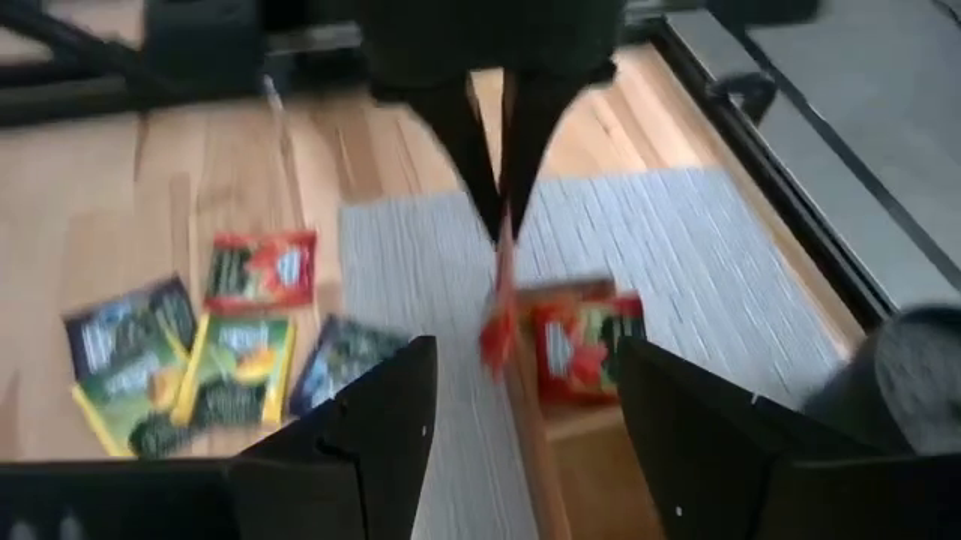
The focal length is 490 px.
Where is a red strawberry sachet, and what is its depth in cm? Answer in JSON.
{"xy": [262, 263], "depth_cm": 36.8}
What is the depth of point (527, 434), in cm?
28.5
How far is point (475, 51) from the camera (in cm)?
13.8
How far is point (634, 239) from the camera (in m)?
0.410
